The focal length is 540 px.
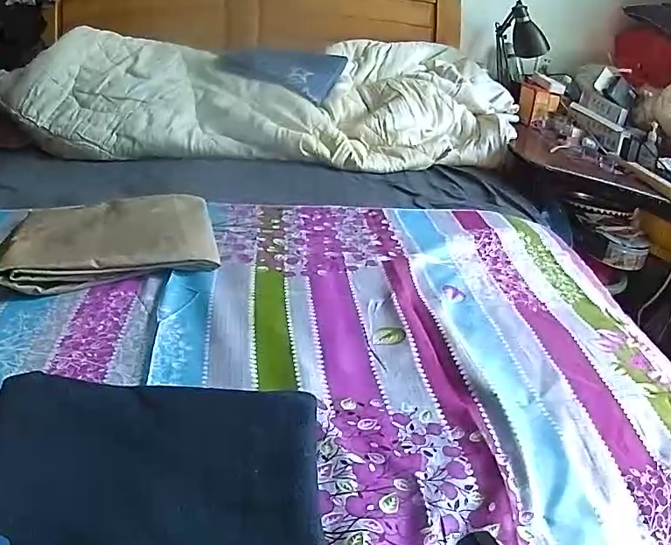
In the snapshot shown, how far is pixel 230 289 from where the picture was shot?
2.557 ft

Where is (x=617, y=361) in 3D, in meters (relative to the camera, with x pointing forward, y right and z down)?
(0.705, 0.411, 0.104)

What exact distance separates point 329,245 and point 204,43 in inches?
40.39

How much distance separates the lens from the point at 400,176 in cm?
133.1

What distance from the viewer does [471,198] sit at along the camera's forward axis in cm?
124.6

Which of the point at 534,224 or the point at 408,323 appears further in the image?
the point at 534,224

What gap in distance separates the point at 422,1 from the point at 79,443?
1731mm

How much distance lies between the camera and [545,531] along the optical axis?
44.5 centimetres

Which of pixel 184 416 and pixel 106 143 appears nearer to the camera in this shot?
pixel 184 416

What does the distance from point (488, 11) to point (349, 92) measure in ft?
2.318

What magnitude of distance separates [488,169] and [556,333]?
0.776 meters

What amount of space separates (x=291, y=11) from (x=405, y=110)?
53.2 cm

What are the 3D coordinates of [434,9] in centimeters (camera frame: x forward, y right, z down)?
(168.8, 36.7, -90.2)

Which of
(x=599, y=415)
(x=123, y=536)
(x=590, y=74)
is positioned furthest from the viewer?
(x=590, y=74)

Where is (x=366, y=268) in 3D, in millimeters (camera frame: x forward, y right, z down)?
(877, 51, -8)

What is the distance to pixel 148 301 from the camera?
730 mm

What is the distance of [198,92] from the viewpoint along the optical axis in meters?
1.282

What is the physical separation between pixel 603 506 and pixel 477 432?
6.35 inches

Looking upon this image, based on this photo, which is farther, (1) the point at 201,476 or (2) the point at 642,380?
(2) the point at 642,380

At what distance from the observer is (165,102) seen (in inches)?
49.29

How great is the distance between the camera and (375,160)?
1.342 metres

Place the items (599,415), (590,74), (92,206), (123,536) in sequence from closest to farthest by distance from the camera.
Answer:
(123,536)
(599,415)
(92,206)
(590,74)

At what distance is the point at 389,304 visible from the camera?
78.4 centimetres
